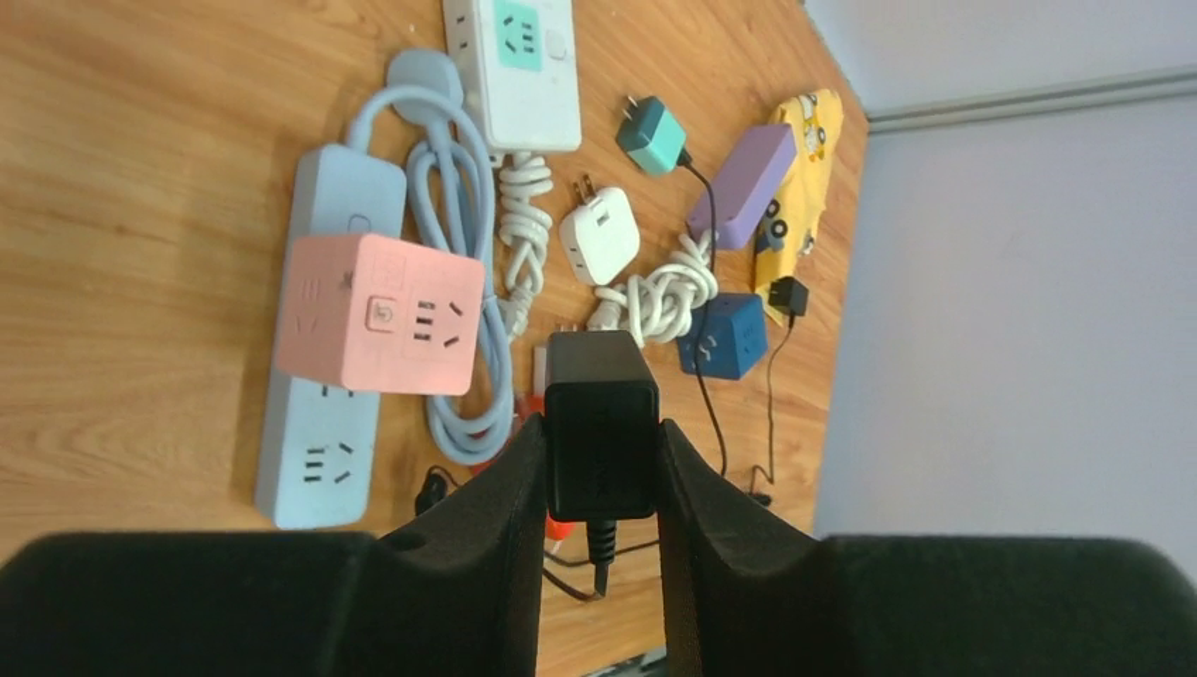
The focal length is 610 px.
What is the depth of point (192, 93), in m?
0.247
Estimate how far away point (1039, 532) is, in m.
0.756
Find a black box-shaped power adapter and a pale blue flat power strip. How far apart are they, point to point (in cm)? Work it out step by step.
Black box-shaped power adapter: pixel (600, 423), depth ~ 13.1 cm
Pale blue flat power strip: pixel (322, 452), depth ~ 27.5 cm
Difference in the image plane ~ 13.2 cm
Depth difference = 27.5 - 13.1 = 14.4 cm
Total distance = sqrt(difference in the image plane**2 + depth difference**2) = sqrt(13.2**2 + 14.4**2) = 19.5 cm
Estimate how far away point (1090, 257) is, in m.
0.776
